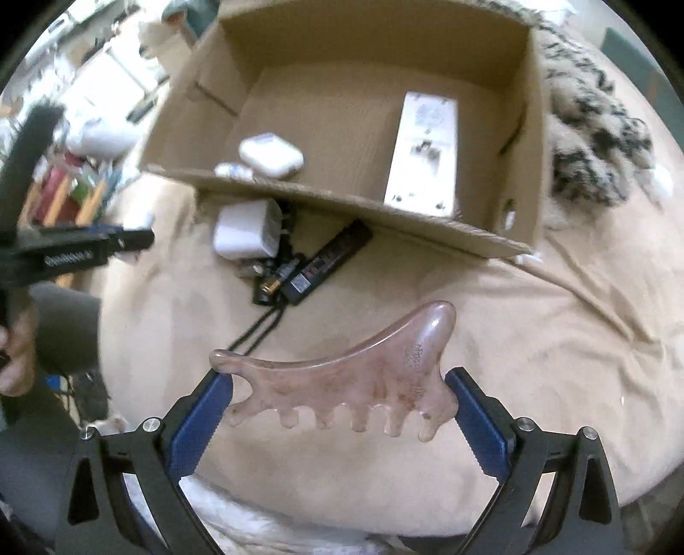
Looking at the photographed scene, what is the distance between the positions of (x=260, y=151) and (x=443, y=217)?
15.9 centimetres

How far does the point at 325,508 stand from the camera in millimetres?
157

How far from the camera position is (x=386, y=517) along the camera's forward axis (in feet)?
0.48

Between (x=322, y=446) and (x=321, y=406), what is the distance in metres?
0.10

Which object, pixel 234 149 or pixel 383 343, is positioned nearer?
pixel 383 343

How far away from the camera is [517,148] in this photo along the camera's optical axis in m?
0.12

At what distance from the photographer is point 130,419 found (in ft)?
0.66

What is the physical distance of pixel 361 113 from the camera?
20.3 centimetres

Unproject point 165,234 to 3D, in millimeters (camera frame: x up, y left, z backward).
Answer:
(70, 196, -242)

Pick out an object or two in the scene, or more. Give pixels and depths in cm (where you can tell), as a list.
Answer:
- white charger (246, 230): 17.9 cm
- earbud case (271, 155): 19.6 cm
- black cable (251, 331)
- small battery (269, 290): 19.2 cm
- remote (423, 153): 16.6 cm
- patterned blanket (594, 140)

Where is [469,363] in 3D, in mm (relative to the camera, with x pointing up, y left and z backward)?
(-48, -92, -167)

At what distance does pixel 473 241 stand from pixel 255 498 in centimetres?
25.0

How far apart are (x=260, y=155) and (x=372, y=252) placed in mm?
129

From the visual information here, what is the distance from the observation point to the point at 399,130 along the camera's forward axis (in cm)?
17.5

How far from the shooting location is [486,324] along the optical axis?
0.17 metres

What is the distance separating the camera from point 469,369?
0.17m

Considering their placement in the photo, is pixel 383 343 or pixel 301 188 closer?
pixel 383 343

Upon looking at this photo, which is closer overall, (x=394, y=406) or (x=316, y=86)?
(x=394, y=406)
